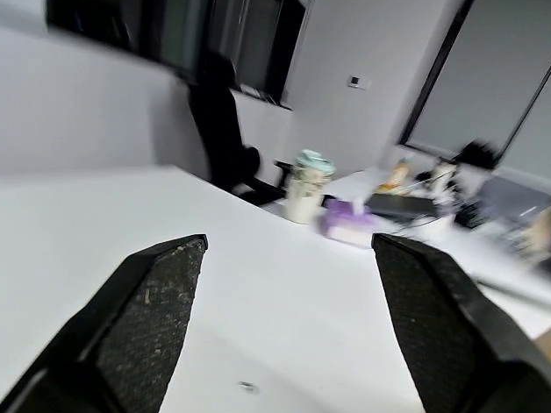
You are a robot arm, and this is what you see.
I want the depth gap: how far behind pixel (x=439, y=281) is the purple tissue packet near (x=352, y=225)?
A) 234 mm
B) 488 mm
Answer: B
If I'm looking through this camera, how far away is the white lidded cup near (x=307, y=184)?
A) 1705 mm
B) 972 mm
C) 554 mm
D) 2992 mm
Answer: C
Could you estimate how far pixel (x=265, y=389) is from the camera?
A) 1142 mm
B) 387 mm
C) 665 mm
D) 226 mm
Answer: D
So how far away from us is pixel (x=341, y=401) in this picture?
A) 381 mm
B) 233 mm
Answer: B
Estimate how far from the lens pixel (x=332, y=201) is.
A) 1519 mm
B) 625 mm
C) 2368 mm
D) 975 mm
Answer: B
